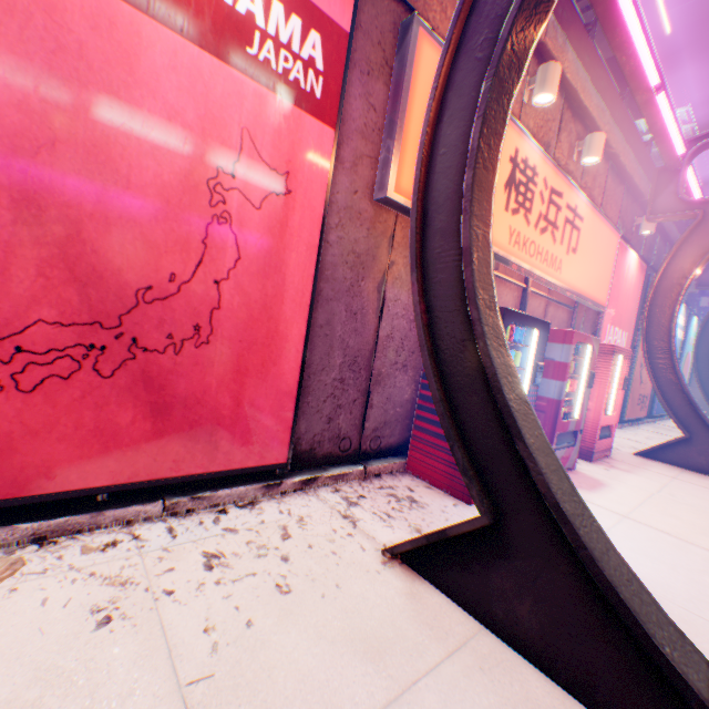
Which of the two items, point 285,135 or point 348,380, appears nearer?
point 285,135

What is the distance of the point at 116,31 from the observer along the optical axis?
6.75 ft

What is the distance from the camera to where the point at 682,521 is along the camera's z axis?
4.08 meters

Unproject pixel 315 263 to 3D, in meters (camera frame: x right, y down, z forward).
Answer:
(-0.35, -0.80, 3.12)

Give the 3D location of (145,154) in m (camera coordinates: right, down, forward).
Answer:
(-1.31, -1.26, 2.23)

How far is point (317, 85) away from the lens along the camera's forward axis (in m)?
2.89

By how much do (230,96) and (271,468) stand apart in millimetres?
2894

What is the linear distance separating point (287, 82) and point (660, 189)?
8.19 meters

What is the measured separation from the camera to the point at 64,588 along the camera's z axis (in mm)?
1855

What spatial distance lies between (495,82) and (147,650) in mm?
3610

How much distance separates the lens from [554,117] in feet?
18.4

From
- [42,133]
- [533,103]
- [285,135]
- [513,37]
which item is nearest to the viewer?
[42,133]

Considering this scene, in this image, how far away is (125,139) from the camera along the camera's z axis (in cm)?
216

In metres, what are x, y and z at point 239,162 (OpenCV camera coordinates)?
(-0.84, -1.41, 2.60)

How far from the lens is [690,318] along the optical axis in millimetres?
15219

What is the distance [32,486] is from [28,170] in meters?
1.80

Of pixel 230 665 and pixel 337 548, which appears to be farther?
pixel 337 548

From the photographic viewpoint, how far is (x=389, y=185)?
3342mm

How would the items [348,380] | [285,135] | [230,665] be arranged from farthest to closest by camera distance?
1. [348,380]
2. [285,135]
3. [230,665]

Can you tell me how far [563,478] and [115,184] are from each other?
310cm

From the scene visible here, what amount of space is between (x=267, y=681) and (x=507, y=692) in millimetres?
1115

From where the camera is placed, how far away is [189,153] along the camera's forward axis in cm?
238

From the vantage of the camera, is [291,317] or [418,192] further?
[291,317]
